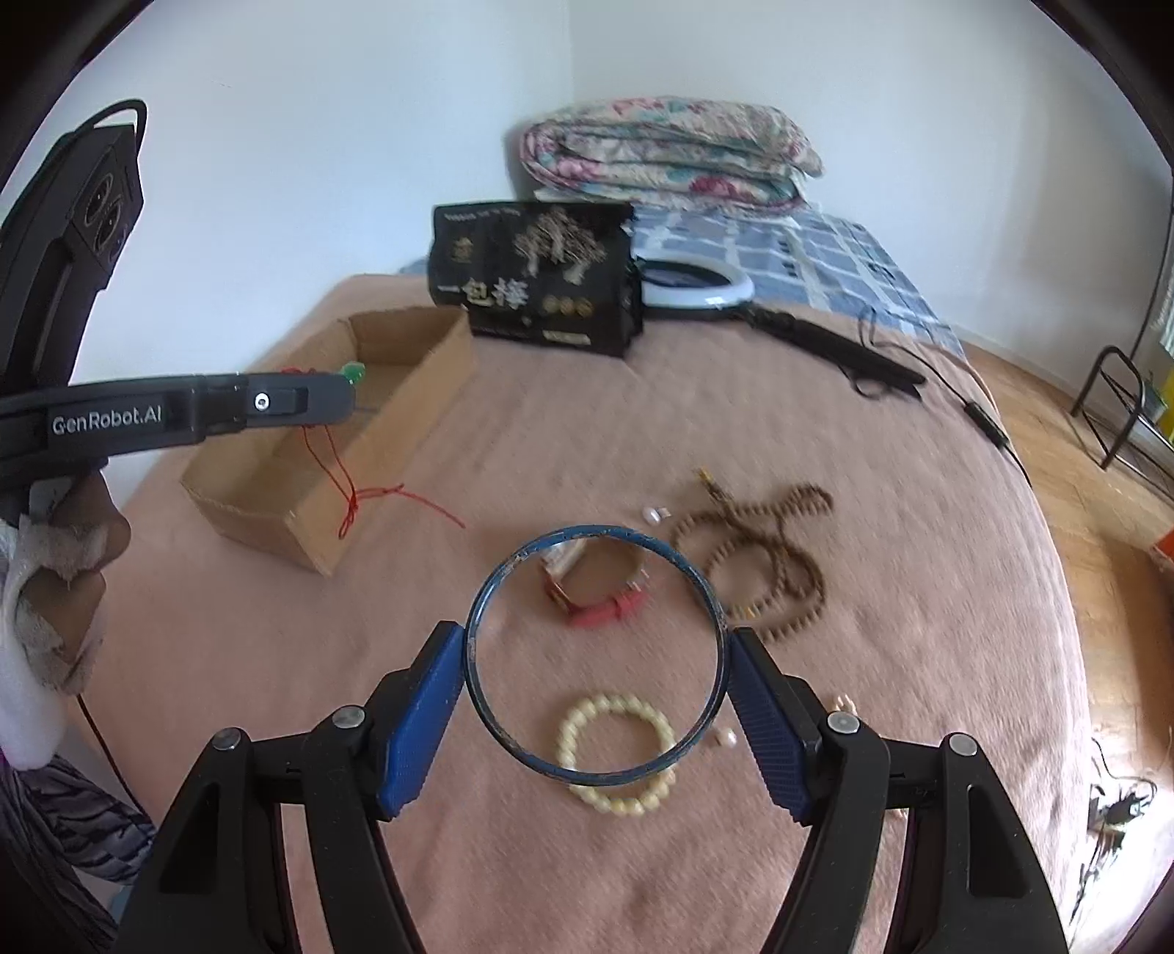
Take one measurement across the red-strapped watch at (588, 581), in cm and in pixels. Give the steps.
True span ~ 5.5 cm
Edges: (544, 585), (646, 578)
Span in pixels = sqrt((646 - 544)**2 + (585 - 578)**2) = 102 px
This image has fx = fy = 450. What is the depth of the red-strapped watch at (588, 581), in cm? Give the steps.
Depth = focal length * true span / span in pixels = 450 * 5.5 / 102 = 24.3 cm
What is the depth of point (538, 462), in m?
0.33
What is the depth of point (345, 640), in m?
0.24
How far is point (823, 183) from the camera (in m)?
1.06
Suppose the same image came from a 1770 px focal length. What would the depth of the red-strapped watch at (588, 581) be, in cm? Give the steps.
Depth = focal length * true span / span in pixels = 1770 * 5.5 / 102 = 95.4 cm
